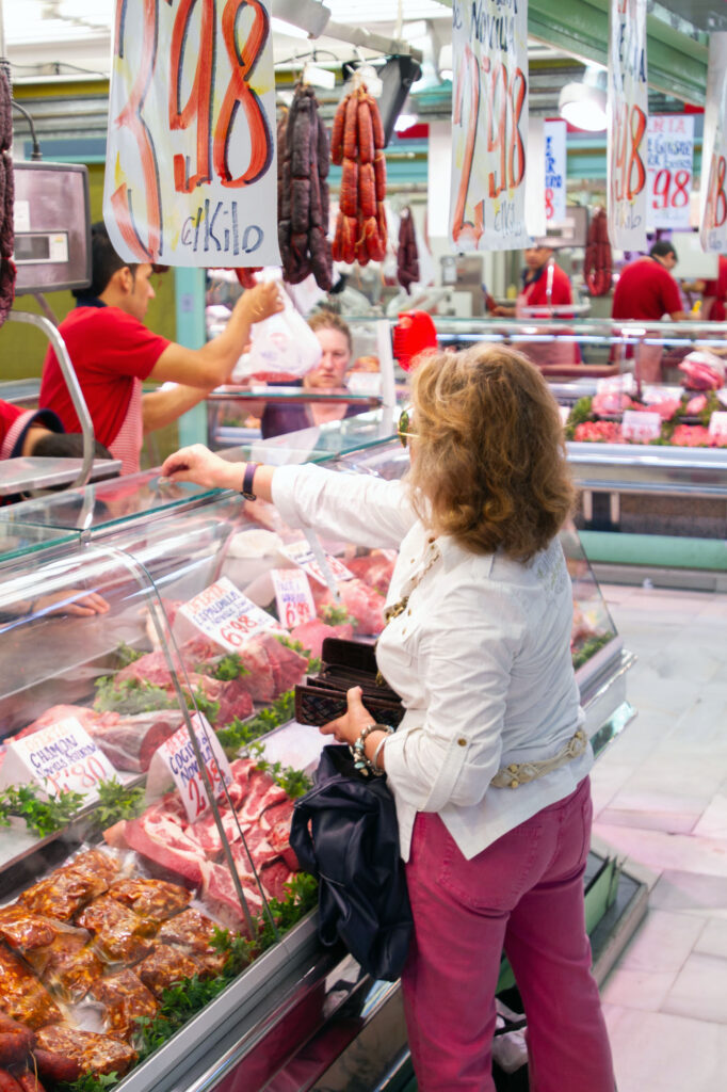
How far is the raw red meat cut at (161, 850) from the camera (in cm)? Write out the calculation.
Opposite edges: (126, 823), (202, 869)
Real size ≈ 18.0 cm
Size in pixels = √((202 − 126)² + (869 − 823)²) = 89 px
Focal length ≈ 1100 px
Depth = focal length × real size ÷ size in pixels = 1100 × 18.0 ÷ 89 = 222.5 cm
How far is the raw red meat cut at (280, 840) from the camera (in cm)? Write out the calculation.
Opposite edges: (290, 800), (290, 870)
Real size ≈ 15.7 cm
Size in pixels = 870 − 800 = 70 px
Depth = focal length × real size ÷ size in pixels = 1100 × 15.7 ÷ 70 = 246.7 cm
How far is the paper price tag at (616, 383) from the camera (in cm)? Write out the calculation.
Opposite edges: (597, 383), (637, 384)
Real size ≈ 27.9 cm
Size in pixels = √((637 − 597)² + (384 − 383)²) = 40 px
Depth = focal length × real size ÷ size in pixels = 1100 × 27.9 ÷ 40 = 767.2 cm
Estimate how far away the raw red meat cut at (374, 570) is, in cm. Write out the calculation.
Opposite edges: (346, 565), (394, 565)
Real size ≈ 16.0 cm
Size in pixels = 394 − 346 = 48 px
Depth = focal length × real size ÷ size in pixels = 1100 × 16.0 ÷ 48 = 366.7 cm
